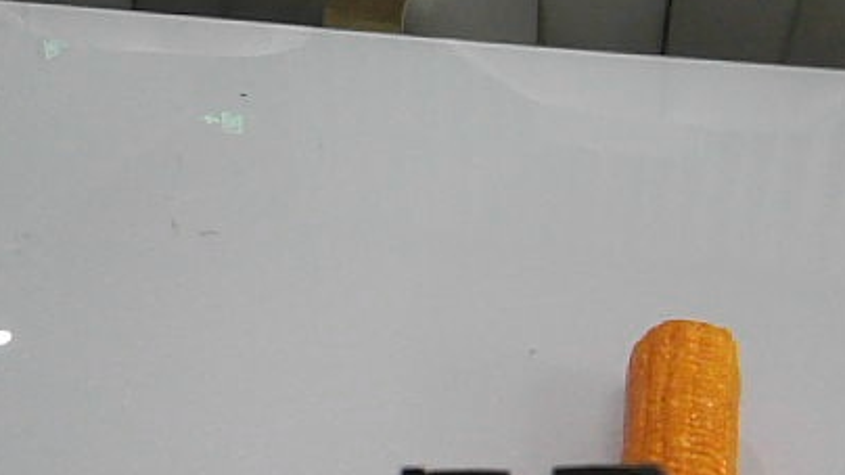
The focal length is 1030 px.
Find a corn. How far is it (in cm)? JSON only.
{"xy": [689, 427], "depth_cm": 35.4}
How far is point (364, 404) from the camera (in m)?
0.425
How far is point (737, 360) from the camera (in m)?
0.402
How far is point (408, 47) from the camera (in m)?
0.858
